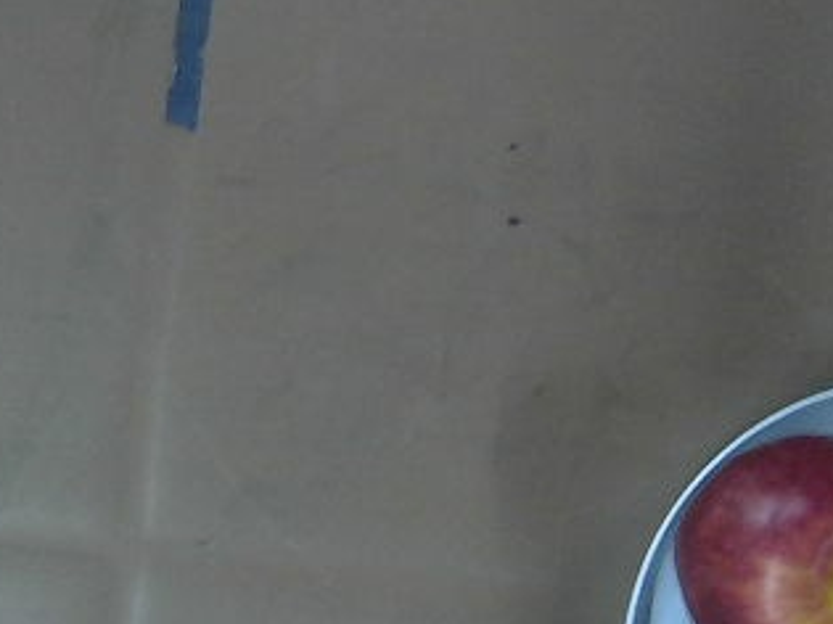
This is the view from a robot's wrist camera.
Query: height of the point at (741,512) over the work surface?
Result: About 2.4 inches
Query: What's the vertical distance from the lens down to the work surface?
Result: About 15.2 inches
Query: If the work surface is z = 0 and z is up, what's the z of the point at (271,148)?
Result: About 0.0 inches
